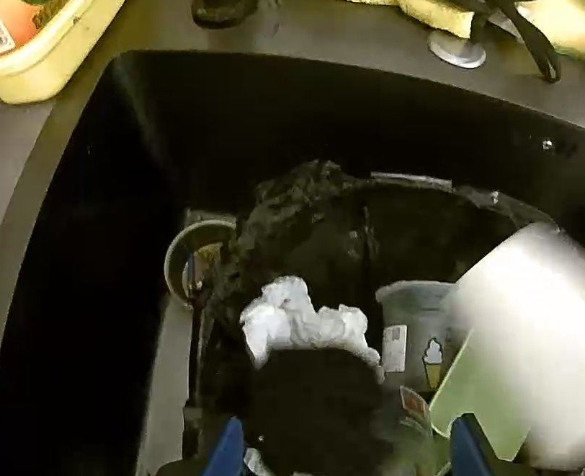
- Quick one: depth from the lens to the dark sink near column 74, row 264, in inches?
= 9.1
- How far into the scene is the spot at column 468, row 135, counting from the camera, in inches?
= 10.1
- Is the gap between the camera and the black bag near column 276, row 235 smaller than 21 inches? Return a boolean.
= true
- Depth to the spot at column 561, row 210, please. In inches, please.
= 11.5
